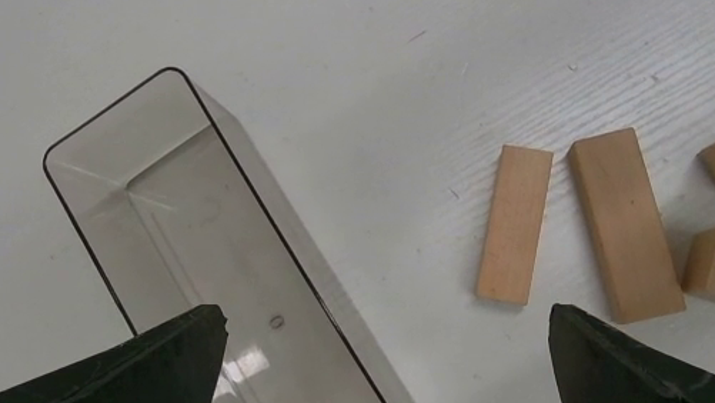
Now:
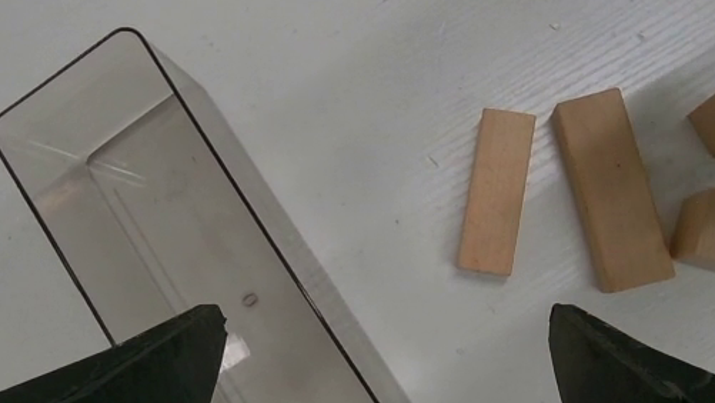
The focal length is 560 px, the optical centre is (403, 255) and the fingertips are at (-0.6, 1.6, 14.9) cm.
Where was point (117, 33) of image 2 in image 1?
[163, 72]
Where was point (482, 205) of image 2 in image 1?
[500, 237]
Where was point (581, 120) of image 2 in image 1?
[597, 158]
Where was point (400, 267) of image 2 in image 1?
[421, 294]
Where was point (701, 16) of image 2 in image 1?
[713, 59]
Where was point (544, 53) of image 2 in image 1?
[562, 92]
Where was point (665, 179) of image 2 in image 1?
[677, 215]
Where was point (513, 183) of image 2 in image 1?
[530, 216]
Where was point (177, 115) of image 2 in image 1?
[213, 144]
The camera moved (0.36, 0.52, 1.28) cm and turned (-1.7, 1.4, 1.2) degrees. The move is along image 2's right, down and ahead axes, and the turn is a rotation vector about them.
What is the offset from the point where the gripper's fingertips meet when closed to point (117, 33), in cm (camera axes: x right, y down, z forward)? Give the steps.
Match in image 1: (163, 72)
Lens distortion: small
Corrected for the turn = (163, 72) rotated by (1.7, -1.4, -1.2) degrees = (140, 57)
Parallax in y = 57 - 33 = 24 px
Pixels from centre = 57 - 255 = -198 px
Depth = (focal length * move down - pixels from centre * move ahead) / parallax = (560 * 0.52 - (-198) * 1.28) / 24 = (291.2 - (-253.44)) / 24 = 544.64 / 24 = 22.7 cm
Right of the camera = (x - centre x) * depth / focal length = (117 - 403) * 22.7 / 560 = -11.6 cm
Down from the camera = (y - centre y) * depth / focal length = (33 - 255) * 22.7 / 560 = -9.0 cm
Offset = (right, down, depth) - fingertips = (-11.6, -9.0, 22.7) - (-0.6, 1.6, 14.9) = (-11.0, -10.6, 7.8) cm
Between the fingers? no
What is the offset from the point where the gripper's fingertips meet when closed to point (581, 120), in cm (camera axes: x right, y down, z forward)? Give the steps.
Match in image 1: (597, 158)
Lens distortion: small
Corrected for the turn = (597, 158) rotated by (1.7, -1.4, -1.2) degrees = (581, 138)
Parallax in y = 138 - 120 = 18 px
Pixels from centre = 138 - 255 = -117 px
Depth = (focal length * move down - pixels from centre * move ahead) / parallax = (560 * 0.52 - (-117) * 1.28) / 18 = (291.2 - (-149.76)) / 18 = 440.96 / 18 = 24.5 cm
Right of the camera = (x - centre x) * depth / focal length = (581 - 403) * 24.5 / 560 = 7.8 cm
Down from the camera = (y - centre y) * depth / focal length = (120 - 255) * 24.5 / 560 = -5.9 cm
Offset = (right, down, depth) - fingertips = (7.8, -5.9, 24.5) - (-0.6, 1.6, 14.9) = (8.4, -7.5, 9.6) cm
Between the fingers? no
